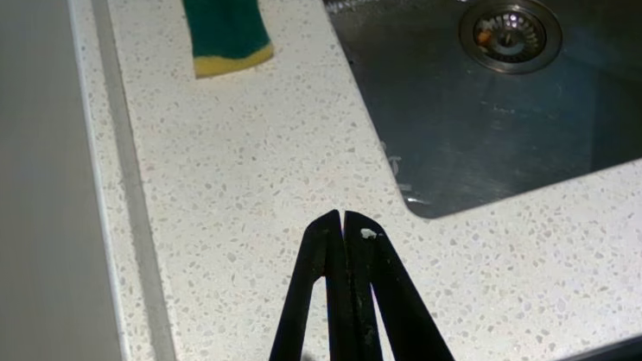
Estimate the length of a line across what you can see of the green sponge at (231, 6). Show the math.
Physical size ≈ 4.9 cm
Opposite edges: (188, 17), (257, 0)
Size in the image = √((257 - 188)² + (17 - 0)²) = 71 px
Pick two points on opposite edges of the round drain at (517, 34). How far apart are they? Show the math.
Physical size ≈ 12.0 cm
Opposite edges: (459, 34), (561, 34)
Size in the image = 561 - 459 = 102 px
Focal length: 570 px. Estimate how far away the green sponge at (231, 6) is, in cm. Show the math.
Distance = focal length · physical size / size in the image = 570 · 4.9 / 71 = 39.3 cm
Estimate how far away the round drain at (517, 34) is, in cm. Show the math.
Distance = focal length · physical size / size in the image = 570 · 12.0 / 102 = 67.1 cm
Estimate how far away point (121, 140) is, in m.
0.341
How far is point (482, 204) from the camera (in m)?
0.582
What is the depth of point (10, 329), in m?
0.188
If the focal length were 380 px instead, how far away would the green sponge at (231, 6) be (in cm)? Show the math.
Distance = focal length · physical size / size in the image = 380 · 4.9 / 71 = 26.2 cm
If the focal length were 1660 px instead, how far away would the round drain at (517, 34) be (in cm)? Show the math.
Distance = focal length · physical size / size in the image = 1660 · 12.0 / 102 = 195.3 cm
